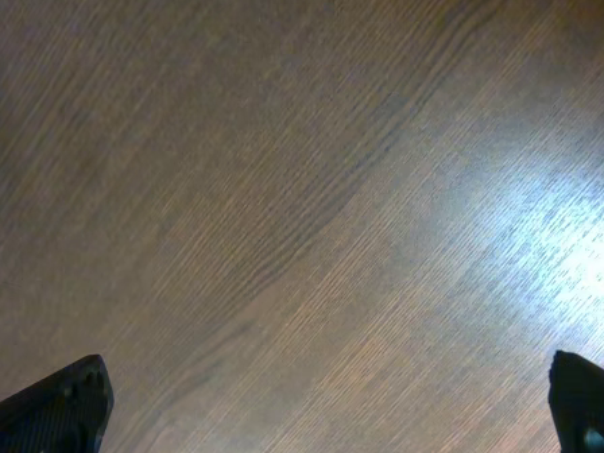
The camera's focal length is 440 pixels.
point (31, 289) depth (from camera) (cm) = 31.1
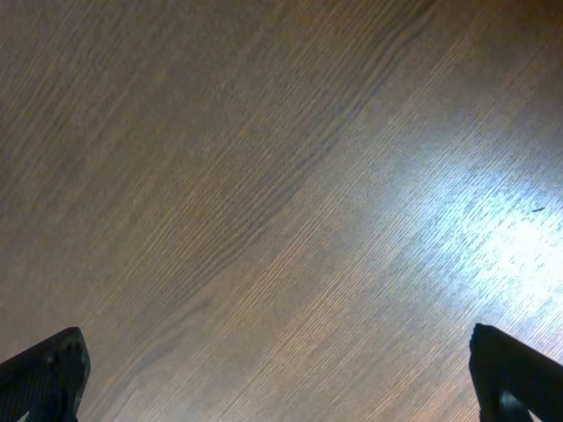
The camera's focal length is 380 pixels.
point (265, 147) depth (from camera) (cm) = 28.9
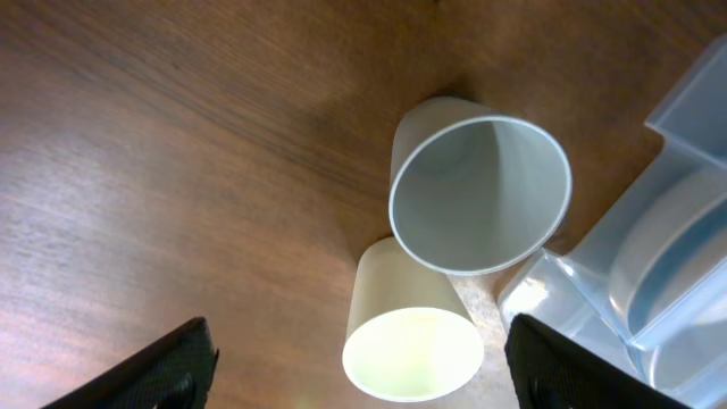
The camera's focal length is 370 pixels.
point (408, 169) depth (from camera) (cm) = 23.7
